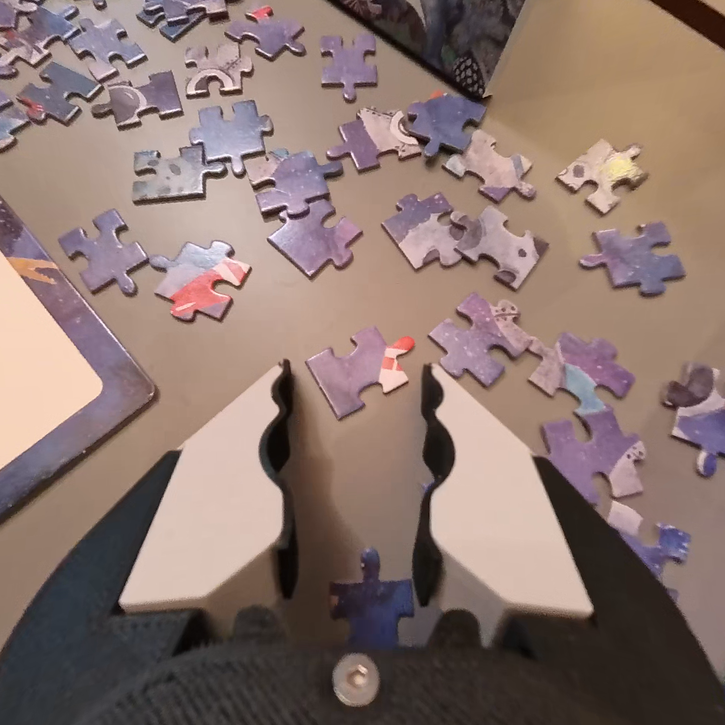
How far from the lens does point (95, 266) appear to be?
17.2cm

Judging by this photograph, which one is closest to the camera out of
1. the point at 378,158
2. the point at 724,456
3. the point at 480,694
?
the point at 480,694

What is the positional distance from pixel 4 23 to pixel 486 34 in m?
0.240

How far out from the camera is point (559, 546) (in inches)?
2.68

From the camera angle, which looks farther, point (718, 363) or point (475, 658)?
point (718, 363)

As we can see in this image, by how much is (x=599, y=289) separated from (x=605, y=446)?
2.60 inches

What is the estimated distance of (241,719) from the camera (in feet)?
0.138

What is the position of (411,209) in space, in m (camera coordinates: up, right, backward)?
(0.066, 0.021, -0.183)

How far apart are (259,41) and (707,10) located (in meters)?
0.231

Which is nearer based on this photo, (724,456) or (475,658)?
(475,658)

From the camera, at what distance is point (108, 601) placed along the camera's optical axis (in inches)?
2.29

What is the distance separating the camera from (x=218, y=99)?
207 millimetres

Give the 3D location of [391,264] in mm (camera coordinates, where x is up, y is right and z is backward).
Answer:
(40, 12, -174)

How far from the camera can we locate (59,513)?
0.136 meters

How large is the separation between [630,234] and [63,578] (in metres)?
0.221

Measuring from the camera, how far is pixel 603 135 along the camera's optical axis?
198mm

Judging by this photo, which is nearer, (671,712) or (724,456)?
(671,712)

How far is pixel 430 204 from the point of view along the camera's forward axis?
18.4 centimetres

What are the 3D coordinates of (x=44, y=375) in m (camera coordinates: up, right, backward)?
(-0.006, -0.123, -0.154)

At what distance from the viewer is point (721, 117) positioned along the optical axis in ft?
0.662

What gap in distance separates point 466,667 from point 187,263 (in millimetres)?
172

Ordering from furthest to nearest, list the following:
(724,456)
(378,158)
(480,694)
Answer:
(378,158) → (724,456) → (480,694)

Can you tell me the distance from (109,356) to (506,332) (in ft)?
0.514
